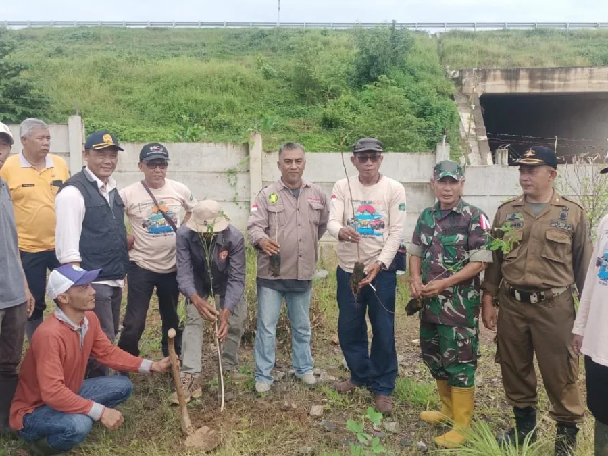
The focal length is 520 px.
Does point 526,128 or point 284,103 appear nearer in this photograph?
point 284,103

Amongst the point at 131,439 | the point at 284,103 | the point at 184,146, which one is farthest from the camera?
the point at 284,103

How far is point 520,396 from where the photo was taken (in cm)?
314

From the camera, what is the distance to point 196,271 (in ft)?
12.2

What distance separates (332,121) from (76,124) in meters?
6.94

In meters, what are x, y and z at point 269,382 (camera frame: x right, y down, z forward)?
(-0.26, 1.17, 3.91)

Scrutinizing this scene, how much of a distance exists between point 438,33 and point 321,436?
83.5 feet

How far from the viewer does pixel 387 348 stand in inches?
148

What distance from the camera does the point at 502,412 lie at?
3.81m

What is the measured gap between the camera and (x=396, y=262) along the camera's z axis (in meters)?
3.81

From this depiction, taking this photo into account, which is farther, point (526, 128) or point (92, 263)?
point (526, 128)

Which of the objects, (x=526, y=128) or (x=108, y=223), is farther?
(x=526, y=128)

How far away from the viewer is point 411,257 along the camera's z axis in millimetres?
3497

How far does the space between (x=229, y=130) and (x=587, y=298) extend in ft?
35.9

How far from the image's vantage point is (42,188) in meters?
3.72

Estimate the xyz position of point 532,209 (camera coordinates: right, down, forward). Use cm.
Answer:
(134, -11, 306)

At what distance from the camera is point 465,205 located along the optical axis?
331cm

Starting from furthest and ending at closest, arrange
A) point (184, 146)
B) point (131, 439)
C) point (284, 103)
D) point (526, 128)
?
1. point (526, 128)
2. point (284, 103)
3. point (184, 146)
4. point (131, 439)

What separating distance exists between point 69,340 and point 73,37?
26.3 meters

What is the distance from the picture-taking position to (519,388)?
10.3 feet

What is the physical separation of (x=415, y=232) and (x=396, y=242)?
0.20 m

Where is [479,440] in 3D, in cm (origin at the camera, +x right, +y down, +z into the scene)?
(100, 121, 297)

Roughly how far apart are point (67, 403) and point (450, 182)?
2.63 meters
